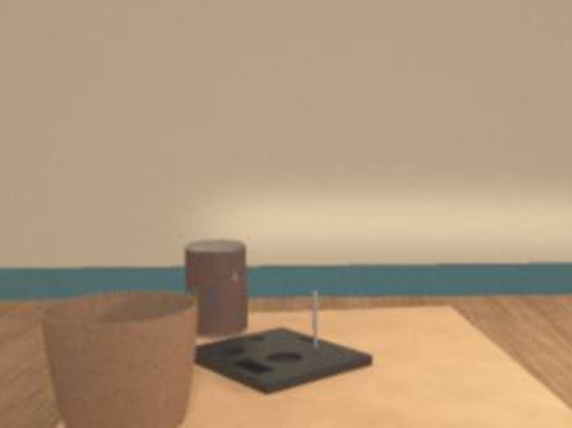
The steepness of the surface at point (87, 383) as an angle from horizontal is 82°.
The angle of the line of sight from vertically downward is 84°.
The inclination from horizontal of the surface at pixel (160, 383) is 82°.
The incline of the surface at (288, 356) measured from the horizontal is 3°.
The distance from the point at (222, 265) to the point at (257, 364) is 16 cm.
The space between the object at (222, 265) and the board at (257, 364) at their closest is 3 cm.
